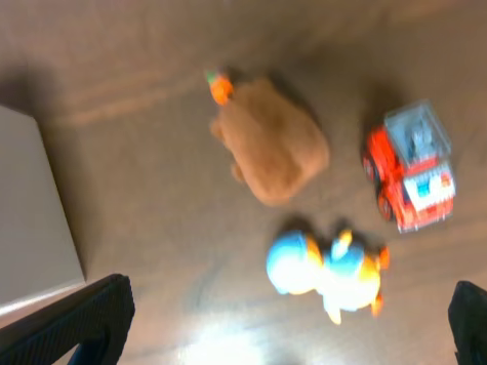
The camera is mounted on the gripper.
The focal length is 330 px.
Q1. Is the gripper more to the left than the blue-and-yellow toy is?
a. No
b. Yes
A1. b

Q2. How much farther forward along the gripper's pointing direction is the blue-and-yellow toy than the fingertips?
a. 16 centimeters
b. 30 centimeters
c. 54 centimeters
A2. a

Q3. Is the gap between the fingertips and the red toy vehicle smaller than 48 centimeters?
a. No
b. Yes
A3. b

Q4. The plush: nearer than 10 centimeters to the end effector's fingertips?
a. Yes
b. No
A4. b

